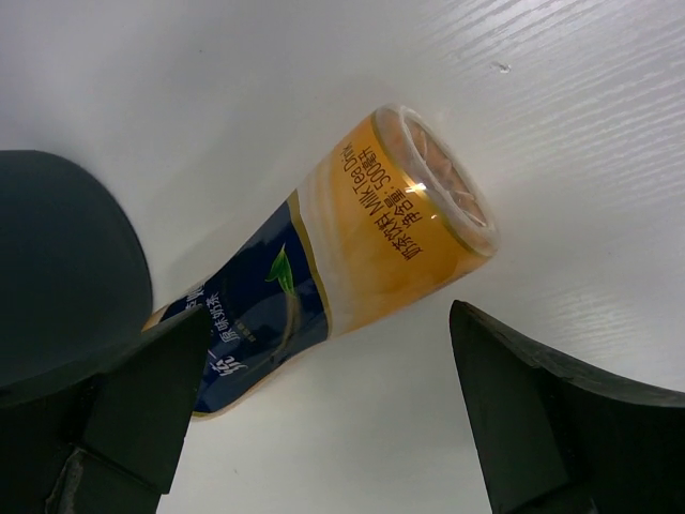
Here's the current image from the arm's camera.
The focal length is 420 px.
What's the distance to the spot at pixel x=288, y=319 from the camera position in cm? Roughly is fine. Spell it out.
sixteen centimetres
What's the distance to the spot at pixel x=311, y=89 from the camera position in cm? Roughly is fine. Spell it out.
nineteen centimetres
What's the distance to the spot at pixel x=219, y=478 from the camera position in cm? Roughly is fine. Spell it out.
twenty-nine centimetres
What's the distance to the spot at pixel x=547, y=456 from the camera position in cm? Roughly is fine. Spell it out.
eight centimetres
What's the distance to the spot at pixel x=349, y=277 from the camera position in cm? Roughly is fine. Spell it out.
fourteen centimetres
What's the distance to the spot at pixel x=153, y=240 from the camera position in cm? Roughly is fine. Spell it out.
twenty-five centimetres
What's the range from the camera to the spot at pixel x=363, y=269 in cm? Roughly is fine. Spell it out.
fourteen centimetres
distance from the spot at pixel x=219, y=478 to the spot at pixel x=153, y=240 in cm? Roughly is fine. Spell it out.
seventeen centimetres
